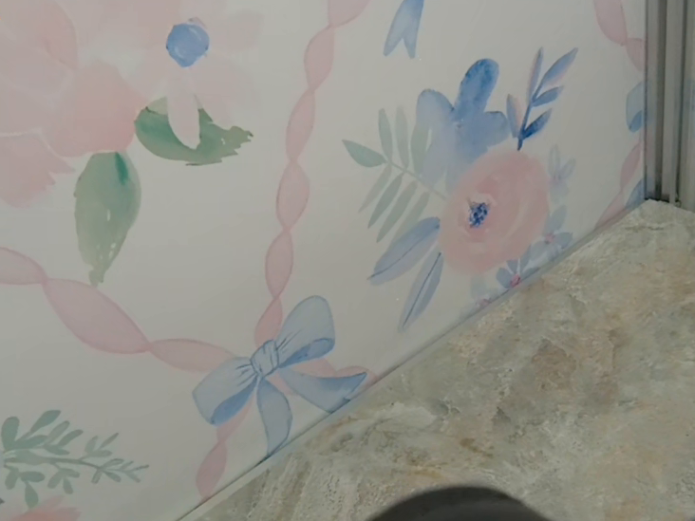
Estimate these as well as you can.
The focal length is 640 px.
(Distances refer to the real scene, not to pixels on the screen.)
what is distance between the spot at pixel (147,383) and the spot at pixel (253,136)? 20.2 cm
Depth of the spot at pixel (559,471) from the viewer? 48.5 cm
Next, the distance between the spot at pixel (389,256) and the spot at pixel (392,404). 12.7 cm
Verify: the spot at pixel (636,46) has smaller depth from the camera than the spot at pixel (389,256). no
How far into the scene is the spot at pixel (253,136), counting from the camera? 48.6 cm
